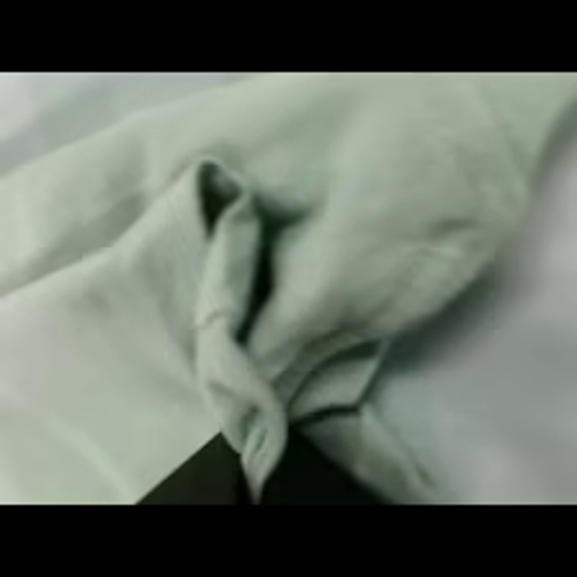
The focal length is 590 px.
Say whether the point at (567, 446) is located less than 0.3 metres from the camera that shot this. Yes
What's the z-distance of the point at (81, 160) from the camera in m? About 0.203 metres
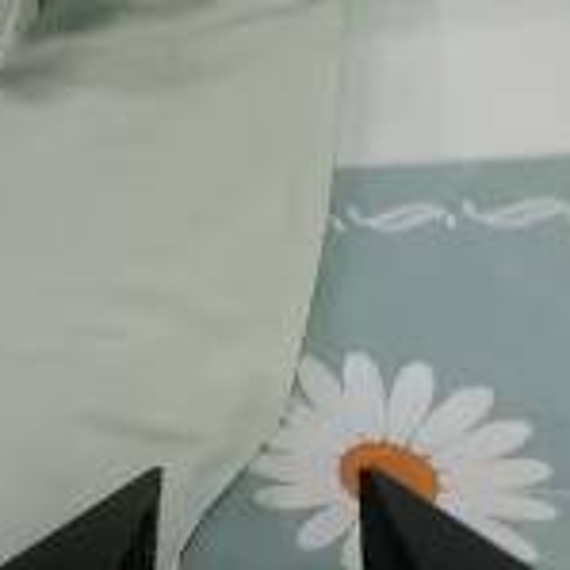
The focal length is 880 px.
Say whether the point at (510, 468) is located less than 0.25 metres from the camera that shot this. No
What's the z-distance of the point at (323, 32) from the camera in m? About 0.259 metres
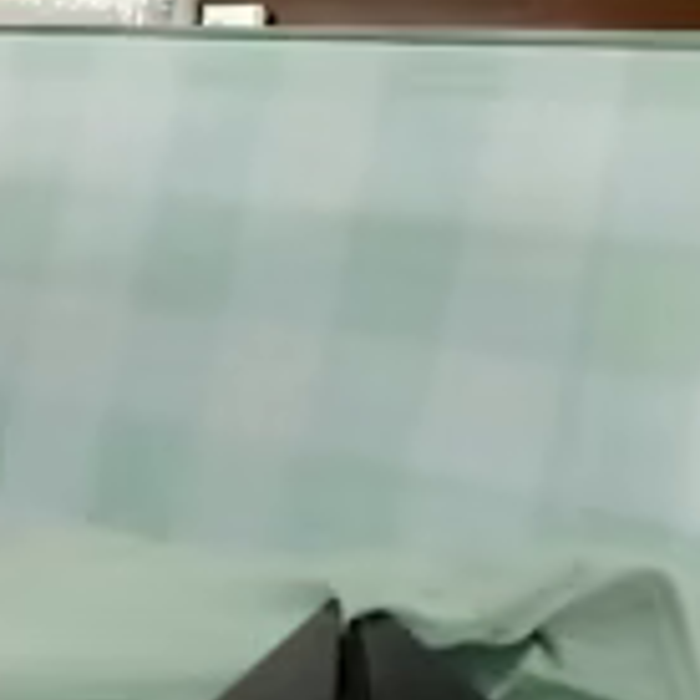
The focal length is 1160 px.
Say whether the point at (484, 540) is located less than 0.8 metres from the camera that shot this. Yes
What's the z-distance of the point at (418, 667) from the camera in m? About 0.161 metres
